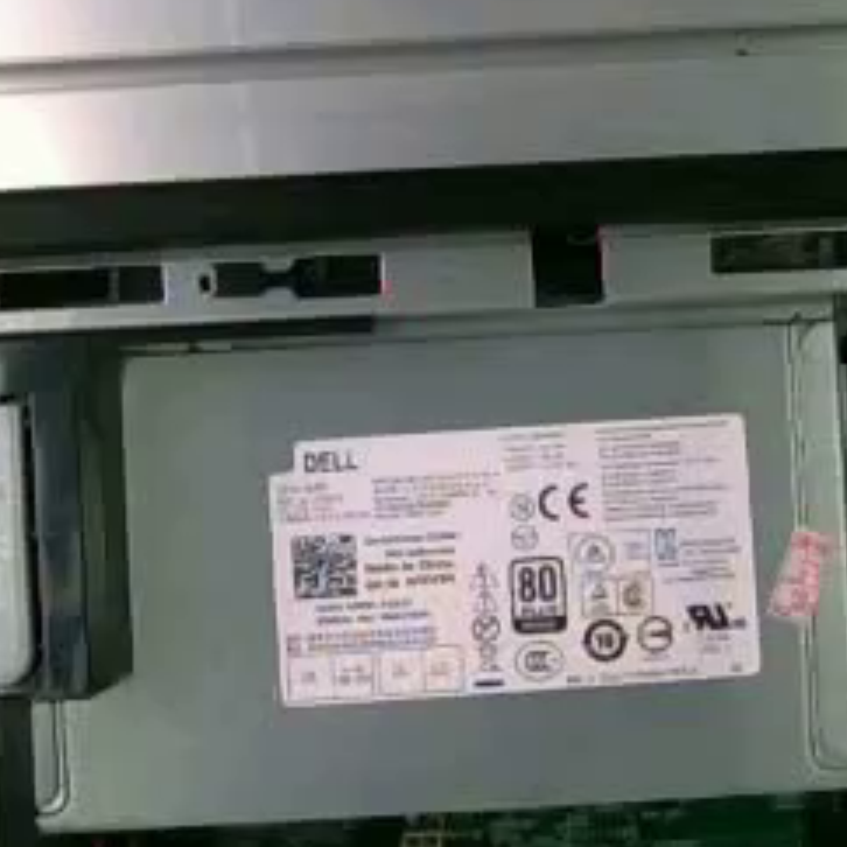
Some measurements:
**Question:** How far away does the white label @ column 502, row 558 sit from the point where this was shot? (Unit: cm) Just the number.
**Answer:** 22.4

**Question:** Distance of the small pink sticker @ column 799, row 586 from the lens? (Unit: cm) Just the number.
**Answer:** 22.5

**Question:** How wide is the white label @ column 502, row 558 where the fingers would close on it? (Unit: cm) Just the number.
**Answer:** 4.2

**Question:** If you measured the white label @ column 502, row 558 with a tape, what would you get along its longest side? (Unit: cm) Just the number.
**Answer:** 7.7

